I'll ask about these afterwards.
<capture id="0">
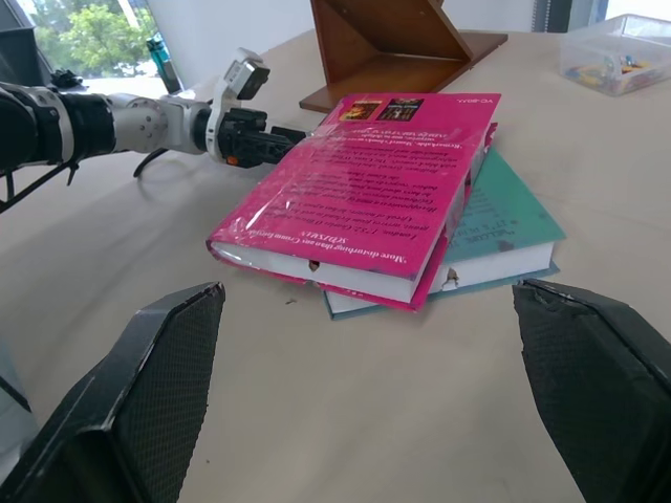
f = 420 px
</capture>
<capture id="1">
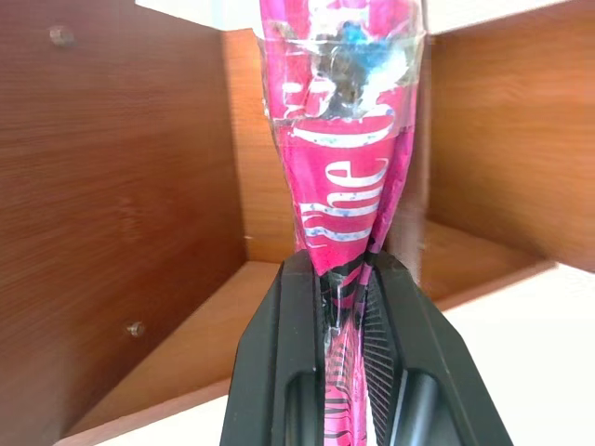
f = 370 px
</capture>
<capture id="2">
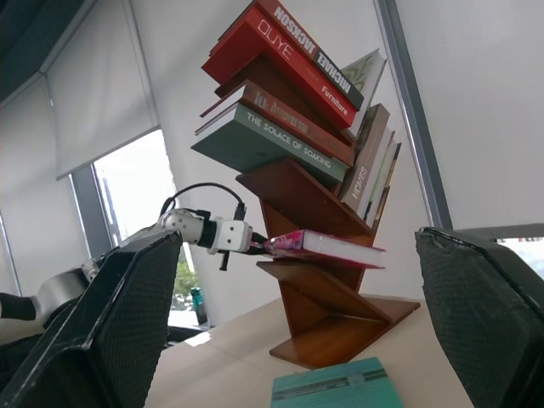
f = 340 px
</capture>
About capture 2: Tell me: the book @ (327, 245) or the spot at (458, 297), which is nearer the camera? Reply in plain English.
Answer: The closer one is the spot at (458, 297).
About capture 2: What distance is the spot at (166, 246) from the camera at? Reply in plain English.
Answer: 3.5 inches or so.
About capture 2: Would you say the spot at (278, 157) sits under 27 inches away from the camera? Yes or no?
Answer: yes
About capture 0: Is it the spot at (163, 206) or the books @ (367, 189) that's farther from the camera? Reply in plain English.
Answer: The spot at (163, 206) is farther.
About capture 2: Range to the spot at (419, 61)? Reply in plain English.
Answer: Depth: 32.4 inches.
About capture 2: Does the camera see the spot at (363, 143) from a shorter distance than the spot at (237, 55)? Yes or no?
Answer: no
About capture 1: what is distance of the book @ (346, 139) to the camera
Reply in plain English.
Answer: Depth: 2.5 inches.
